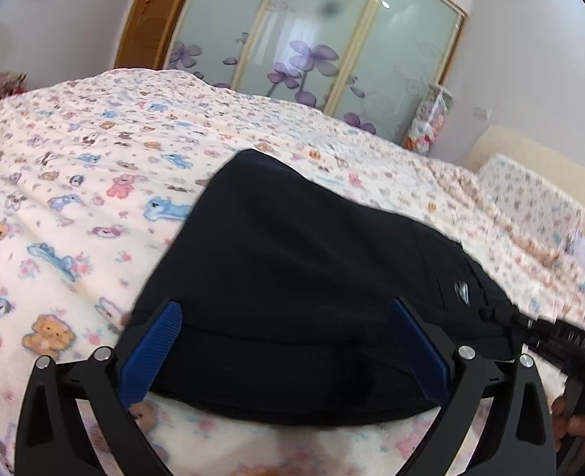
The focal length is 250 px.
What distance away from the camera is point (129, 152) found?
271mm

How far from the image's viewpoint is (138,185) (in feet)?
0.703

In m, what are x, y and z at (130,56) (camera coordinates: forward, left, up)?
(1.835, 1.851, 2.074)

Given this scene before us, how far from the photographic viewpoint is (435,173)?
0.984 metres

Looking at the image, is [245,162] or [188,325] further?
[245,162]

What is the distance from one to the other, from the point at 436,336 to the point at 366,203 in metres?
0.335

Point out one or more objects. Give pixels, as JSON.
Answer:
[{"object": "animal-print blanket", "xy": [62, 209]}]

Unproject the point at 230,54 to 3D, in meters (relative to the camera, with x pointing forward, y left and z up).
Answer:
(1.653, 0.514, 1.555)

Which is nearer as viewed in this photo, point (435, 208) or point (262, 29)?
point (435, 208)

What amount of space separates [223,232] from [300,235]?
2.12 inches

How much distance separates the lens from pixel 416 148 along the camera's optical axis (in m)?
1.814

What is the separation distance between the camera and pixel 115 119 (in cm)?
34.3

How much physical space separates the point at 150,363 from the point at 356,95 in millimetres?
2286

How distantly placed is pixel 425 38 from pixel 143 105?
2.410m

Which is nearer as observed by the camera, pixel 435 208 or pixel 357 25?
pixel 435 208

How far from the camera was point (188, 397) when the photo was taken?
9.5cm

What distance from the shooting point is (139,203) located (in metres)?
0.198

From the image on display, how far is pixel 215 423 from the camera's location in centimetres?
9.1
